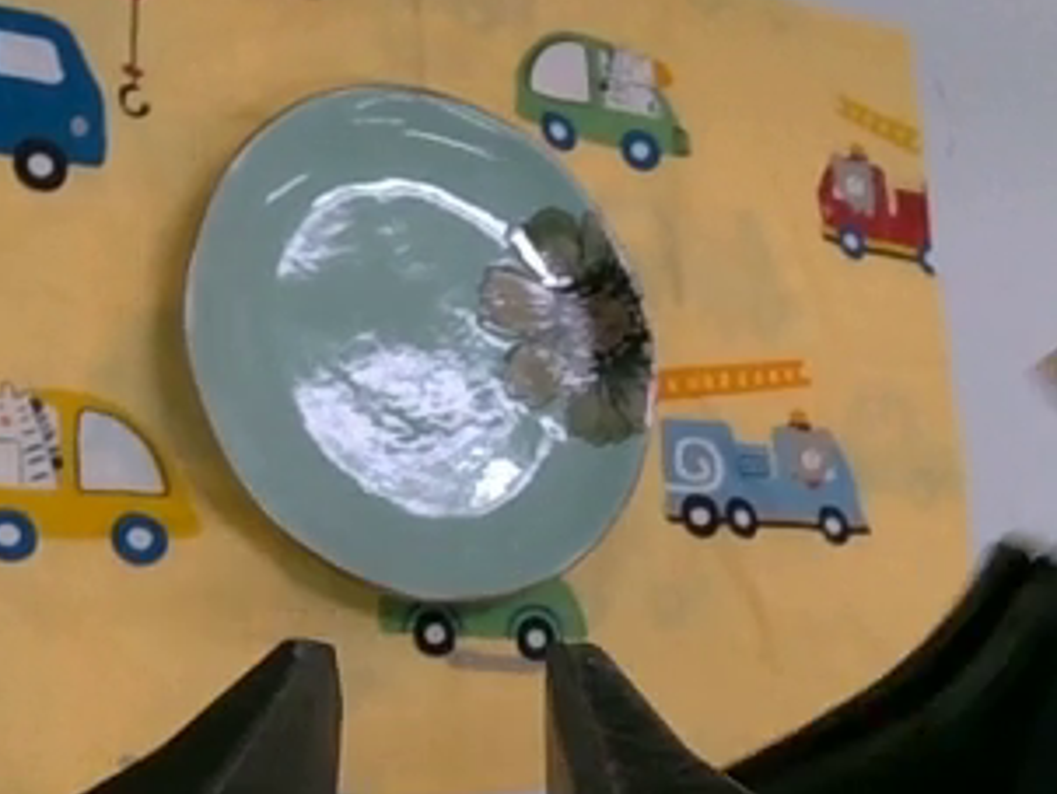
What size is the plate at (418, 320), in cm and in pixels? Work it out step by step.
True span ≈ 19.9 cm
Edge pixels: (298, 105), (538, 583)
Apparent span = √((538 - 298)² + (583 - 105)²) = 535 px
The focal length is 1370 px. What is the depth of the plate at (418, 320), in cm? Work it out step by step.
Depth = focal length × true span / apparent span = 1370 × 19.9 / 535 = 51.0 cm
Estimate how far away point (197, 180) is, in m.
0.496
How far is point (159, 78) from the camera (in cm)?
49.4
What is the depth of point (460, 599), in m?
0.506
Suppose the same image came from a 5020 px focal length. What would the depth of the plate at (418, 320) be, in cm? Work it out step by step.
Depth = focal length × true span / apparent span = 5020 × 19.9 / 535 = 186.7 cm
